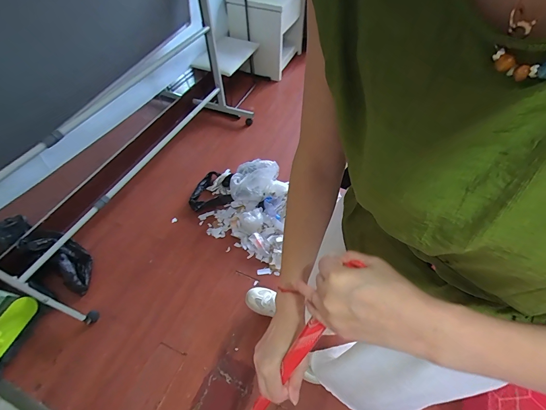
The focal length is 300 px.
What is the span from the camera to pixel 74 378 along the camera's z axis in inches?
41.40

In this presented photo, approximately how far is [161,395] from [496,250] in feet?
3.911

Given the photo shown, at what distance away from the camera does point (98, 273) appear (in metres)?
1.289

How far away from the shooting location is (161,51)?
1.437 m

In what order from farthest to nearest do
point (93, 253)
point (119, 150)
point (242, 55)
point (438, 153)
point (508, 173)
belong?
point (242, 55)
point (119, 150)
point (93, 253)
point (438, 153)
point (508, 173)

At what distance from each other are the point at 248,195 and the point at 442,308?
4.188 ft

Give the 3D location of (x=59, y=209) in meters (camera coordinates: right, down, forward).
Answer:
(-0.980, 0.021, 1.366)

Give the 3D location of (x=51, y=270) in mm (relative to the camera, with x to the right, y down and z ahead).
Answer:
(-889, 264, 1192)

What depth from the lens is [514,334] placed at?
0.237m

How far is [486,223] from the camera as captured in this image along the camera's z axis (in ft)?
0.641

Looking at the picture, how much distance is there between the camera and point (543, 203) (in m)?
0.172

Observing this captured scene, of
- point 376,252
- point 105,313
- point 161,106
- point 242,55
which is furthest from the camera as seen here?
point 242,55

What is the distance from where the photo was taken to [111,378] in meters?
1.069

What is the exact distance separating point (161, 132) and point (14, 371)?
1318mm

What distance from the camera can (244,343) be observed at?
1163 mm

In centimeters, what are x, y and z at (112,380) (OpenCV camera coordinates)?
(-57.5, 62.8, 106.4)

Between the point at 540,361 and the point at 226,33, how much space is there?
7.291 feet

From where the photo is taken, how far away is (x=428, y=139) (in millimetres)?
209

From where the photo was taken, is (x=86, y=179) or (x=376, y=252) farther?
(x=86, y=179)

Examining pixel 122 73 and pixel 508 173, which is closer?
pixel 508 173

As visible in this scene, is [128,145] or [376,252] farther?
[128,145]

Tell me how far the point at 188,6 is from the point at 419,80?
5.827 feet

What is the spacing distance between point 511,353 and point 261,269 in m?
1.144
